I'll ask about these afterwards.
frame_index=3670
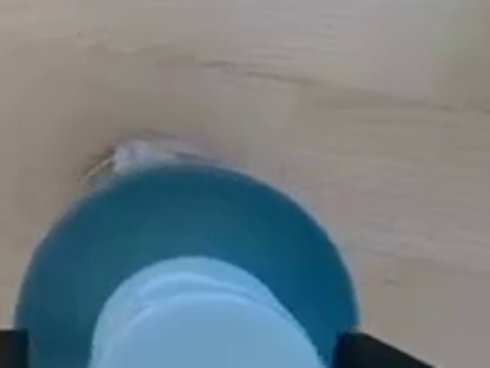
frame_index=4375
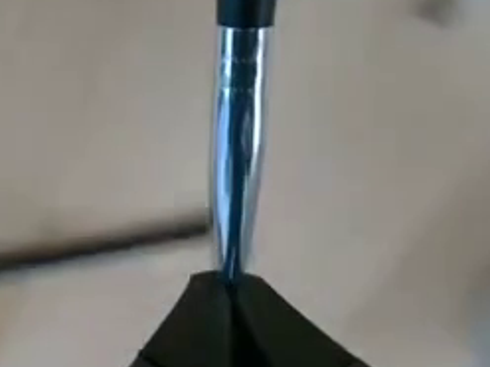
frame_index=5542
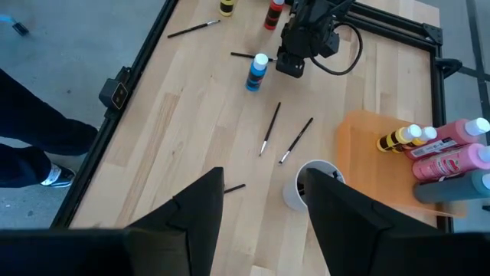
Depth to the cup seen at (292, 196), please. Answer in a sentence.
The photo places the cup seen at (292, 196) at a depth of 0.429 metres.
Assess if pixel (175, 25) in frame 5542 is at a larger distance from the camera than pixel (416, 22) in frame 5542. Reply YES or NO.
NO
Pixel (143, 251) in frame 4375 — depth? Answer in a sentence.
The range from the camera to pixel (143, 251) in frame 4375 is 0.170 metres.
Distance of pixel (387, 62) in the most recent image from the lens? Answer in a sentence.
The estimated depth of pixel (387, 62) in the most recent image from the camera is 0.676 metres.
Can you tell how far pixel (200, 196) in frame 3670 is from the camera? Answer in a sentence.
The distance from the camera to pixel (200, 196) in frame 3670 is 0.113 metres.
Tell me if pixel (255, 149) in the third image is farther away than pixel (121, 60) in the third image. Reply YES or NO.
NO
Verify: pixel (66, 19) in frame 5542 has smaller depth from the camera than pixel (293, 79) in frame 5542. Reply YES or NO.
NO
